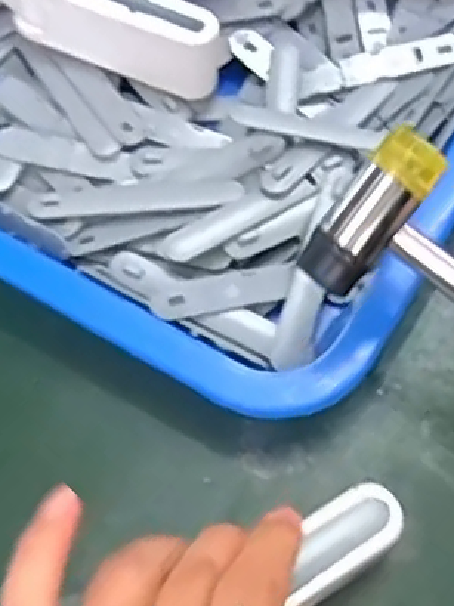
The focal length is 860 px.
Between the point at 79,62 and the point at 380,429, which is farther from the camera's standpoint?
the point at 79,62

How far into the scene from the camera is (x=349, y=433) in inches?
13.98

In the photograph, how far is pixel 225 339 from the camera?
1.200ft

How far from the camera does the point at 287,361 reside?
0.360 meters

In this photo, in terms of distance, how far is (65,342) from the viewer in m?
0.389

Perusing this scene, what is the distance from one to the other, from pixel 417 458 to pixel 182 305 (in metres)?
0.117

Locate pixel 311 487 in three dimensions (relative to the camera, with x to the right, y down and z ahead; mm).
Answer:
(35, 75, 346)

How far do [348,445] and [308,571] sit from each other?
2.79 inches

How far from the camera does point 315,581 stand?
289 millimetres

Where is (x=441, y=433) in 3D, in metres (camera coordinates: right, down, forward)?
(0.089, 0.054, 0.350)

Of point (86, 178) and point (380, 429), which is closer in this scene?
point (380, 429)

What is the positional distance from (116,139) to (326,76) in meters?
0.104

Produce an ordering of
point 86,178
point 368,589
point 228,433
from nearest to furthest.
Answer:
point 368,589 < point 228,433 < point 86,178

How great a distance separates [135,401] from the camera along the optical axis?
37.3cm

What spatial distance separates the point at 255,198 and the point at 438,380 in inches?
4.41

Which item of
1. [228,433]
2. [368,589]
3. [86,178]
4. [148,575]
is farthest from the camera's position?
[86,178]

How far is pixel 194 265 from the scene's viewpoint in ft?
1.231

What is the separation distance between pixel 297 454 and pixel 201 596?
108mm

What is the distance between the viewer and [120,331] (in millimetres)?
344

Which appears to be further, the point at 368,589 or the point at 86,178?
the point at 86,178

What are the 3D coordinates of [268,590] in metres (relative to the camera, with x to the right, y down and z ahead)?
(0.013, 0.087, 0.259)

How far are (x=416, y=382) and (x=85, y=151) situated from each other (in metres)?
0.184

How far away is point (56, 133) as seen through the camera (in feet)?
1.338
